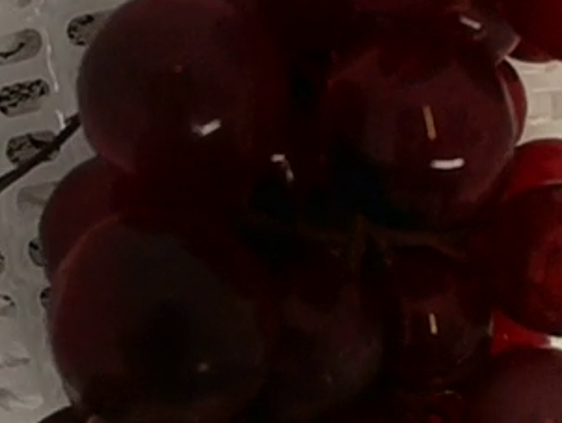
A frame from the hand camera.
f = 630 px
1. what depth is the surface at (0,418) at
Answer in m. Round it.
0.12 metres
2. camera to the surface at (162,159) distance pls
Answer in m. Round it.
0.06 metres
3. What's the distance to the surface at (479,125) from the camera position in m? Round it.
0.06 metres
4. which is deeper the surface at (71,88) or the surface at (246,28)
the surface at (71,88)
